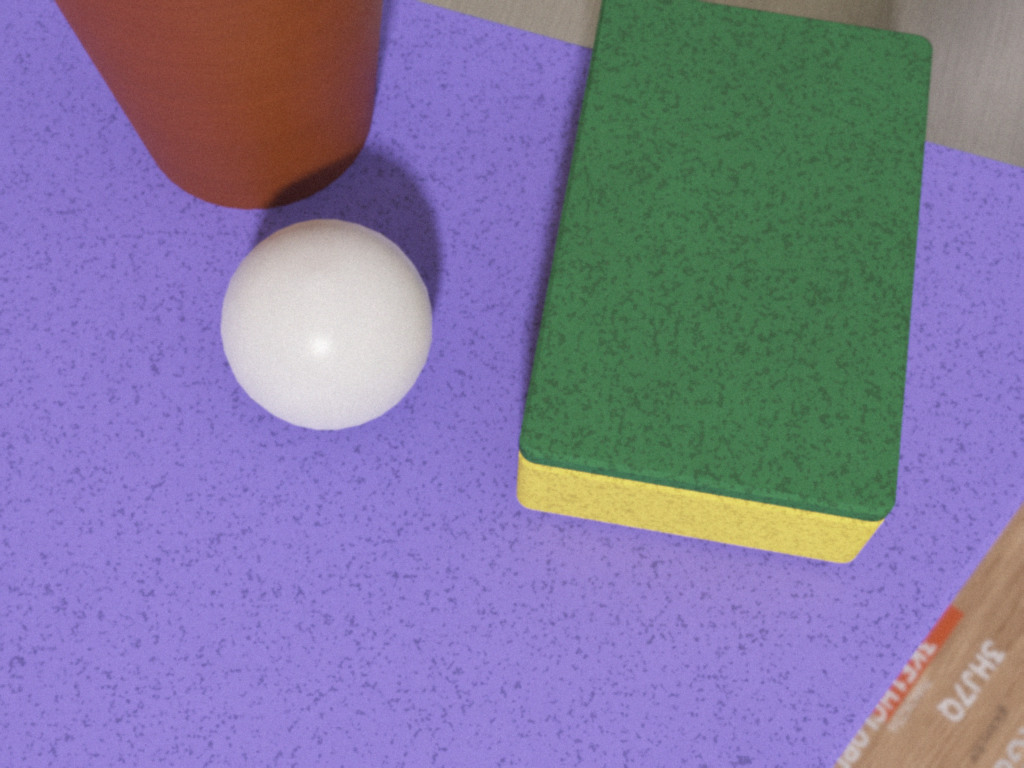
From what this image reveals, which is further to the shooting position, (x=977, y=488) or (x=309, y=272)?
(x=977, y=488)

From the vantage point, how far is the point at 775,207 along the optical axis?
12.25 inches

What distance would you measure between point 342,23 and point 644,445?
99mm

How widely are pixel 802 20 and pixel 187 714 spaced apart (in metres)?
0.193

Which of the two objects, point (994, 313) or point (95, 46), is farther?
point (994, 313)

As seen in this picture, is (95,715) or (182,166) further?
(182,166)

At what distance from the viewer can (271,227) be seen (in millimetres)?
346

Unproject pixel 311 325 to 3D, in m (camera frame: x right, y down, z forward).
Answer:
(-0.038, -0.011, 0.292)

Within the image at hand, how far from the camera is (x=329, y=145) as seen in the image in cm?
33.3

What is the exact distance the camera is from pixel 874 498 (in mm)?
287

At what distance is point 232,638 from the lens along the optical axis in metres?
0.309

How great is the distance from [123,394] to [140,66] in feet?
0.249

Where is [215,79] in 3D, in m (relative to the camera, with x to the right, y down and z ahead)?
(-0.056, -0.057, 0.289)

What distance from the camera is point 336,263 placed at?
29.5cm

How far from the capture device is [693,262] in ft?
1.003

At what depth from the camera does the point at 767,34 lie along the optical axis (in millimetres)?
328

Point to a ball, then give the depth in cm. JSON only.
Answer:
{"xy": [326, 324], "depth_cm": 29.2}

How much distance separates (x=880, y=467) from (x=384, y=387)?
0.097 m
